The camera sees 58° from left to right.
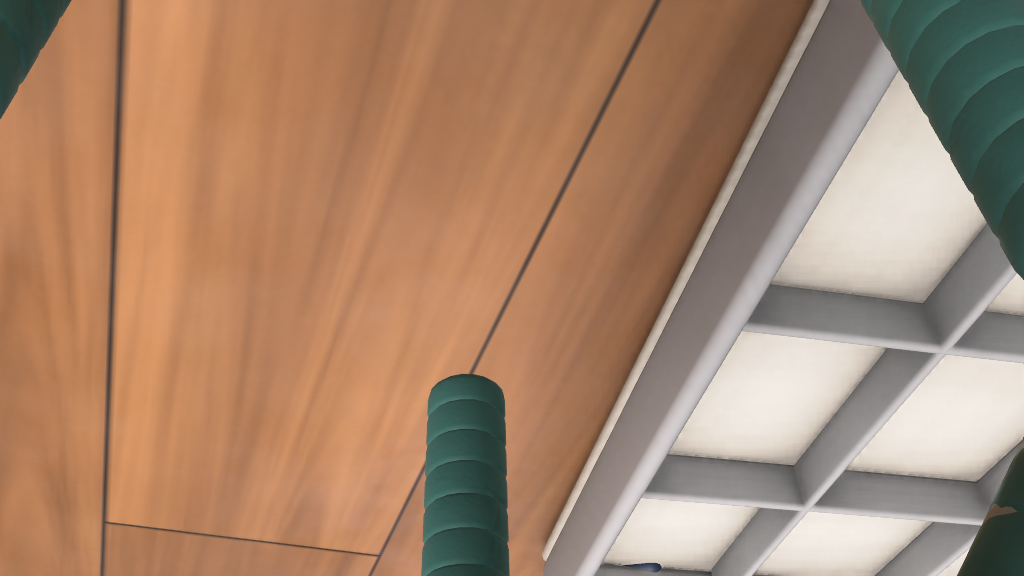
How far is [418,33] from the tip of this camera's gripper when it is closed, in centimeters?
12.9

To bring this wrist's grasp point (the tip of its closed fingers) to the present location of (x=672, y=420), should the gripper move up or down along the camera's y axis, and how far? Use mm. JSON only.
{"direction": "down", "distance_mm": 64}

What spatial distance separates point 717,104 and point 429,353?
143 mm

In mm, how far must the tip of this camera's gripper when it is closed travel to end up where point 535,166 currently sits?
155

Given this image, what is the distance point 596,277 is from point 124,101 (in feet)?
0.514

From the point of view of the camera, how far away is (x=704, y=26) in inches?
9.76

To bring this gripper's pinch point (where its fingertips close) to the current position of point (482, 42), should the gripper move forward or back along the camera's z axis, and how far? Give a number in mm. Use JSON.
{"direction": "forward", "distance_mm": 121}

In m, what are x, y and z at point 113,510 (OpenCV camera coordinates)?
(-0.182, 0.101, 0.426)

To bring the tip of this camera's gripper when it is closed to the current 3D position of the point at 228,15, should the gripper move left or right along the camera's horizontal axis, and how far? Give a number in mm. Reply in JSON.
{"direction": "left", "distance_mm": 69}

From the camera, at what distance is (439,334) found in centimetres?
33.9

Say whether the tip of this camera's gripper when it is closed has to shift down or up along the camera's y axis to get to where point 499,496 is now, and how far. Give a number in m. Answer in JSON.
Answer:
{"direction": "down", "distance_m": 0.055}

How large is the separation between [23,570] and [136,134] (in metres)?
0.304

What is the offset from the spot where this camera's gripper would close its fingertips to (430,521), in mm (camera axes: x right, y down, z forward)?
(-8, 58, 21)

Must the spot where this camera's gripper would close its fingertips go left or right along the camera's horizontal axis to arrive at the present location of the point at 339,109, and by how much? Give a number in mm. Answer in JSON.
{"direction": "left", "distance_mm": 44}

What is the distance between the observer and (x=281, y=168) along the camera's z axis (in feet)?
0.917

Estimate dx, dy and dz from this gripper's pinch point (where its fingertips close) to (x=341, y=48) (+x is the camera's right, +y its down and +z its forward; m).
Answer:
(-0.041, -0.044, 0.121)

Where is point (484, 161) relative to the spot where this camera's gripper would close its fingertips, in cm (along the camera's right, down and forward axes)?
(-0.4, -1.8, 15.2)

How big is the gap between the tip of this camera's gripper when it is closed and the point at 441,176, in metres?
0.157

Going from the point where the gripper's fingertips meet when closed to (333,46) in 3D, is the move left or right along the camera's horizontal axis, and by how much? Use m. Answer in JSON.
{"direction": "left", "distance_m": 0.043}

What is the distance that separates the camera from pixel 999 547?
2.46 inches
